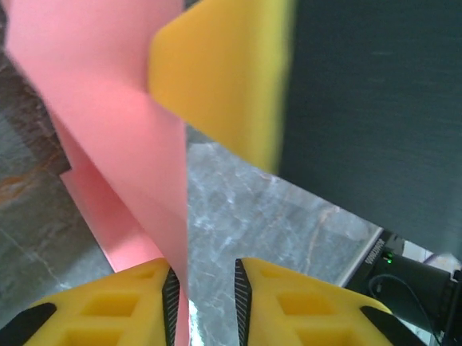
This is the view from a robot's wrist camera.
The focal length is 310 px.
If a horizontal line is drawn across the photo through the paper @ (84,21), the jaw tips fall below it.
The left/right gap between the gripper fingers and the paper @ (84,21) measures 0.03 metres to the left.
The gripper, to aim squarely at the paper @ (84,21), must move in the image up.
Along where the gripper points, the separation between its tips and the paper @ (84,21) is 0.02 metres.
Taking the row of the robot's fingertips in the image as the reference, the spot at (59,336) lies below it.
